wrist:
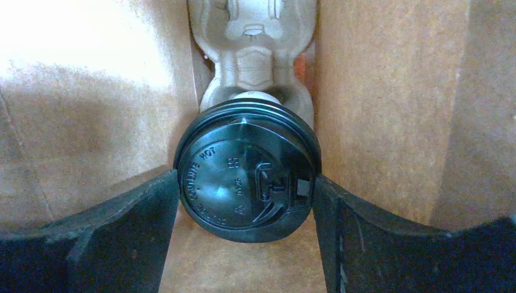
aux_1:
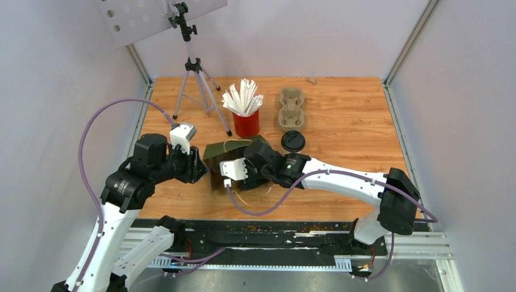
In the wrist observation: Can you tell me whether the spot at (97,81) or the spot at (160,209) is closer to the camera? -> spot at (97,81)
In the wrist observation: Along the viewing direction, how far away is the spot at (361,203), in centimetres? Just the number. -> 9.5
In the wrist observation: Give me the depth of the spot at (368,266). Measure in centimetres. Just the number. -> 7.2
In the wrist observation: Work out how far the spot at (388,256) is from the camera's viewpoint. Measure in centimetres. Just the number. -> 6.0
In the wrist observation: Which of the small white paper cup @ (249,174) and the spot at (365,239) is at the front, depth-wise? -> spot at (365,239)
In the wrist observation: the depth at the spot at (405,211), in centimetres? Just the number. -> 9.9
